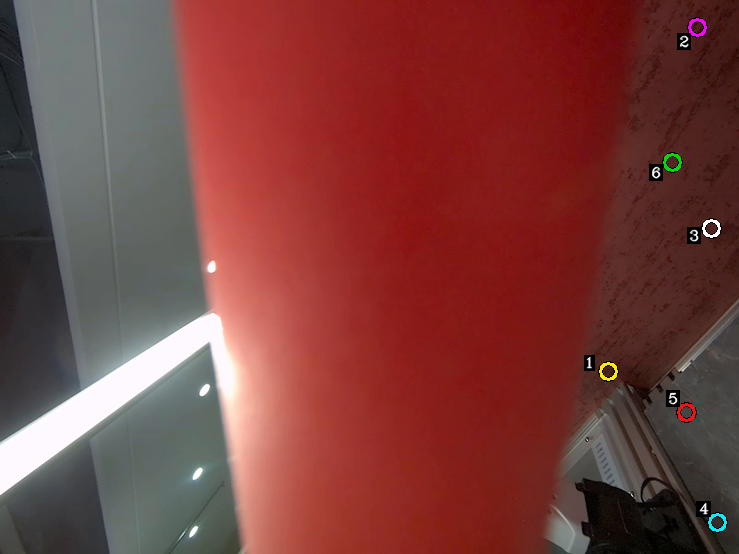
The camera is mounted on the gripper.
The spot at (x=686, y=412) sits 47.6 cm from the camera.
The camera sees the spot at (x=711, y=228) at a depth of 49.3 cm.
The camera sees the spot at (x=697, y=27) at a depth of 42.1 cm.
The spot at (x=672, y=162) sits 48.1 cm from the camera.
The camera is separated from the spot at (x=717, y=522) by 38.3 cm.
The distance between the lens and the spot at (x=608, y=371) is 63.0 cm.
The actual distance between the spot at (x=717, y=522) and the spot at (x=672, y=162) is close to 47.5 cm.
